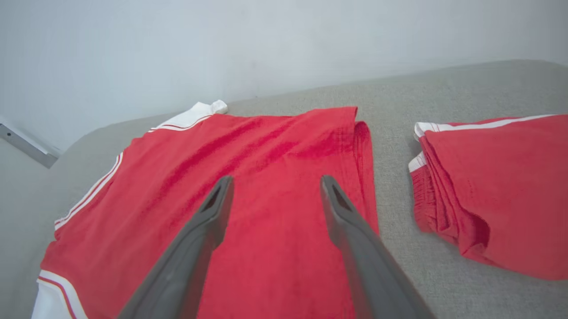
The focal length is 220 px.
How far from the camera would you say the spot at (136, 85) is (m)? 0.634 m
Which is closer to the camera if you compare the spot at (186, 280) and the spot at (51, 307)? the spot at (186, 280)
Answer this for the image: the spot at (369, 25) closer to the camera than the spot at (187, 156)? no
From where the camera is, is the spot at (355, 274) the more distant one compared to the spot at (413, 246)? no
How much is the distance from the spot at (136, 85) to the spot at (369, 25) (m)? 0.644 m
